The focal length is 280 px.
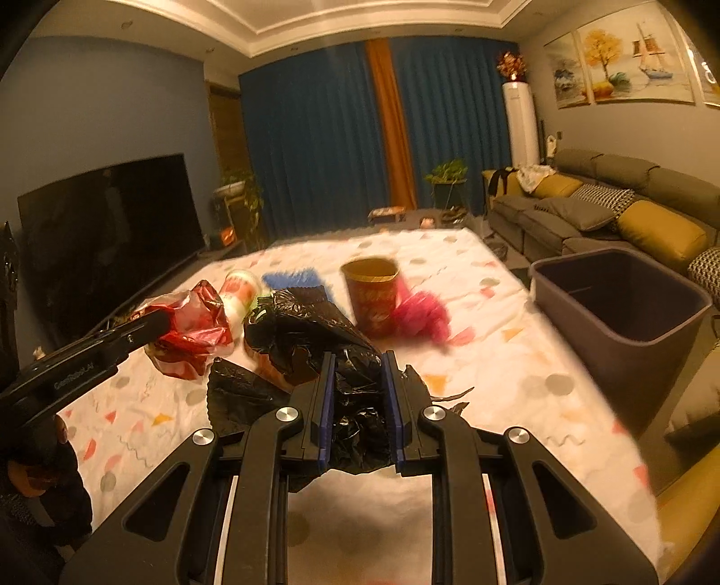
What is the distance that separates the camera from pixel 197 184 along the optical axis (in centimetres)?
204.5

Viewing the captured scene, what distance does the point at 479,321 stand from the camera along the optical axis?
0.318 metres

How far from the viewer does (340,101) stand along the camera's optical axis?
2.676 metres

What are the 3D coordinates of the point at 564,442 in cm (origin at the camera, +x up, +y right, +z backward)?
(-11.8, 16.4, -15.2)

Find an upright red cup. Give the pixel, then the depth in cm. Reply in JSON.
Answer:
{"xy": [371, 297], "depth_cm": 29.9}

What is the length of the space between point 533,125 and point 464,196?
2226mm

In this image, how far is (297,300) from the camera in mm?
145

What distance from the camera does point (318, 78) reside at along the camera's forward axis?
254.9 centimetres

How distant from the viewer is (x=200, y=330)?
0.183 m

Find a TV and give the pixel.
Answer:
[108,234]

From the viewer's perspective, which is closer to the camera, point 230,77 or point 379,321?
point 379,321

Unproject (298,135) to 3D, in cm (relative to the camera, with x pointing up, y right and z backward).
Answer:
(190.2, -71.5, -289.7)

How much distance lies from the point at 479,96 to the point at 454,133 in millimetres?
624

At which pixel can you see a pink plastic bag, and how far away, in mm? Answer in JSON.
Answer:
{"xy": [423, 315], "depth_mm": 295}

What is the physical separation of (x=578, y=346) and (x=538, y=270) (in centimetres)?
14.2

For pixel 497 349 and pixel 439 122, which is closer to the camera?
pixel 497 349

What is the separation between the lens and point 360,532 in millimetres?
133

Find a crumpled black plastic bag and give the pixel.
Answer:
[324,347]

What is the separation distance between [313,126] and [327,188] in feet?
2.616

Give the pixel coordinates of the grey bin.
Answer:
[617,297]

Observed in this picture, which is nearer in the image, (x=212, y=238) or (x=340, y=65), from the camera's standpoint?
(x=212, y=238)

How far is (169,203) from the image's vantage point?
1.567 meters
